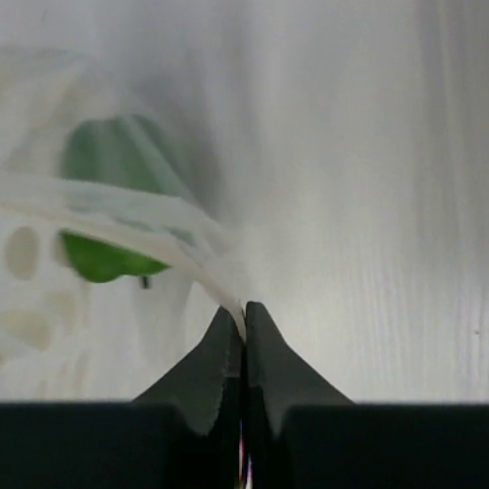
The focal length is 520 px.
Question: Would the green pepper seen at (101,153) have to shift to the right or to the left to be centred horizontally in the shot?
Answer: Right

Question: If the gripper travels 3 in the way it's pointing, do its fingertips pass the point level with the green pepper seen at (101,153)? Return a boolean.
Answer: False

